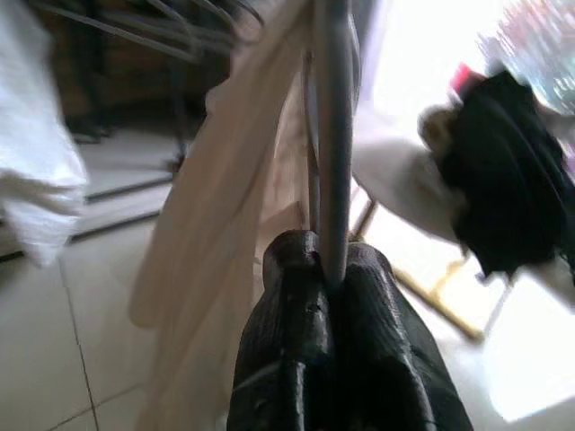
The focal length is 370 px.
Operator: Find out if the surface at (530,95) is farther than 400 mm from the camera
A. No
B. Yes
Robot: B.
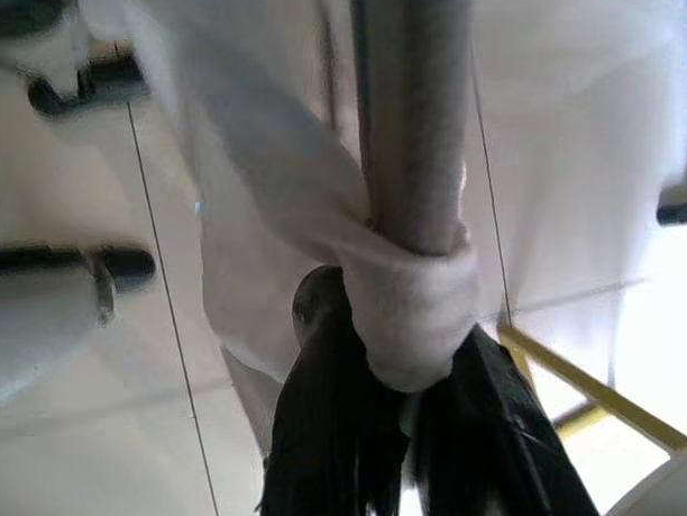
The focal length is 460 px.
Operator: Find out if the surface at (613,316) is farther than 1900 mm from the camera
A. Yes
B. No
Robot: B.
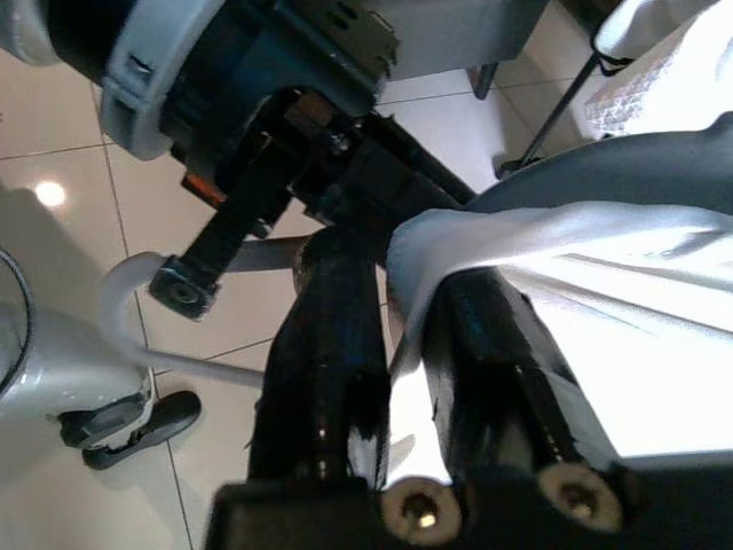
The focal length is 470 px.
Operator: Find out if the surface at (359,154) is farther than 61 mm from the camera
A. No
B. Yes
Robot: B.
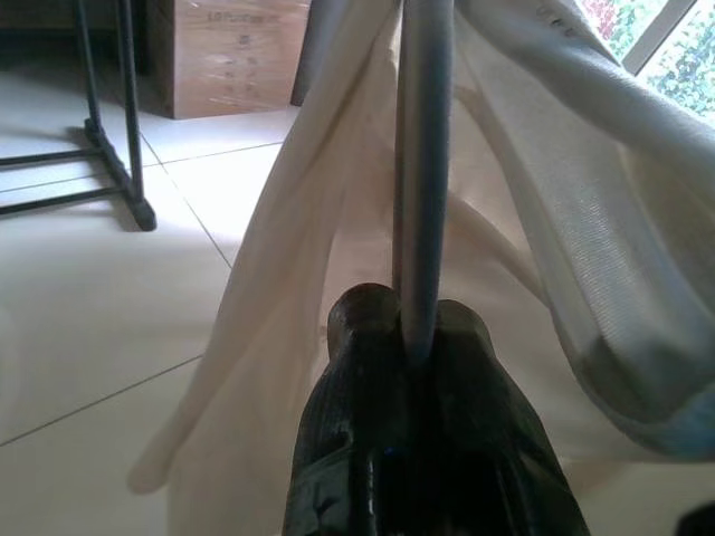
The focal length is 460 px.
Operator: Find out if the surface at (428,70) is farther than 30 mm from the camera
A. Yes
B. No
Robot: A.
